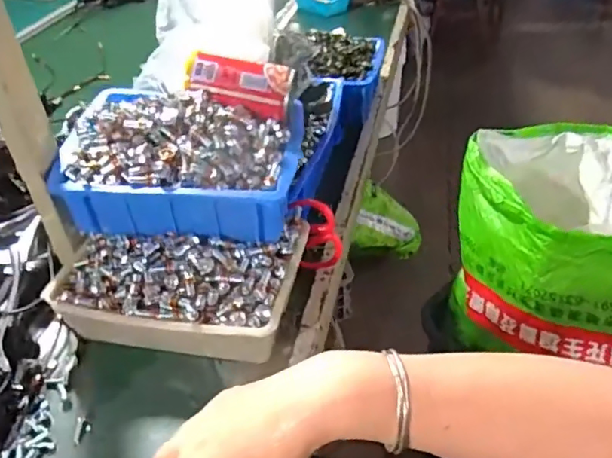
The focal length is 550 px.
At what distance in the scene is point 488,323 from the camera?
82.1 cm

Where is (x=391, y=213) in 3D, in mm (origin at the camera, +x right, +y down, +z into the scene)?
(249, -45, 1615)

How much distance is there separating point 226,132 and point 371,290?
100.7 centimetres

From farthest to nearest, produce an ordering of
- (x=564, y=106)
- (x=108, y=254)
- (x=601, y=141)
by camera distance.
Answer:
(x=564, y=106) > (x=601, y=141) > (x=108, y=254)

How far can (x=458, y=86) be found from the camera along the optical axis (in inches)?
84.58

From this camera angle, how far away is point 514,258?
75.0cm

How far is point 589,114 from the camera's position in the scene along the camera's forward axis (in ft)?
6.253

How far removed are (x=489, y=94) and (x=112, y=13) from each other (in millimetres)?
1404

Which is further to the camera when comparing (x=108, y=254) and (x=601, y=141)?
(x=601, y=141)

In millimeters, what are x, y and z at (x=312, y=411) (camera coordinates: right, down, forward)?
(4, 100, 303)

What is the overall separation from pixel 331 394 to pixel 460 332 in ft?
2.202

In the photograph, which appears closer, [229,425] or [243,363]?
[229,425]

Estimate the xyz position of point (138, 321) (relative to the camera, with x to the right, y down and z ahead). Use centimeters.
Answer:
(-16.6, 9.1, 55.0)

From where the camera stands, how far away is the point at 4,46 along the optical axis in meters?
0.504

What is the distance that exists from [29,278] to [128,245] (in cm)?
14.4

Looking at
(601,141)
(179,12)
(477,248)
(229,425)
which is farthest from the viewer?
(601,141)

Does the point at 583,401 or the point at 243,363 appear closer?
the point at 583,401

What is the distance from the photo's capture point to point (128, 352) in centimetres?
60.4

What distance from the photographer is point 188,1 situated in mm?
738

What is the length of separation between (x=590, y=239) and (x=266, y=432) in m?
0.548

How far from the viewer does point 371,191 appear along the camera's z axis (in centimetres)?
164.3

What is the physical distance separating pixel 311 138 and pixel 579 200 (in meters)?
0.488

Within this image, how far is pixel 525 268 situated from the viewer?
733mm
